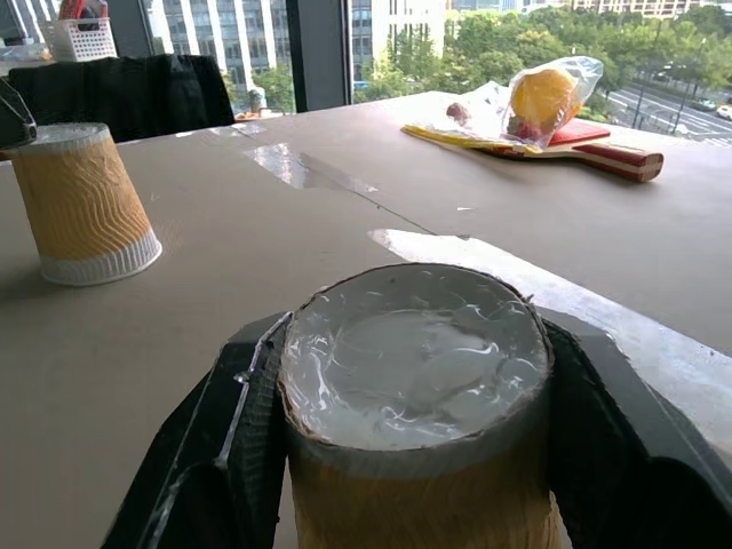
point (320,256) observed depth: 308mm
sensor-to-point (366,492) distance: 69mm
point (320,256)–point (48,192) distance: 162mm
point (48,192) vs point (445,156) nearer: Point (48,192)
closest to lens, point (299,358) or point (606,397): Point (606,397)
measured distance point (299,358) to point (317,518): 27mm
